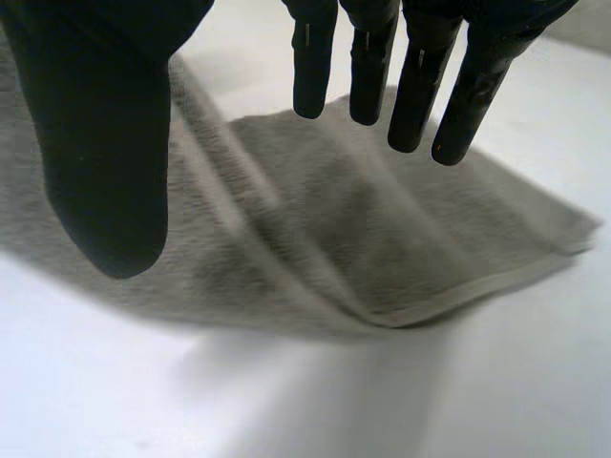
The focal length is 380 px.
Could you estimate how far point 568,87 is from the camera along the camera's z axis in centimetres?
47.3

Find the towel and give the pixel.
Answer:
[363,230]
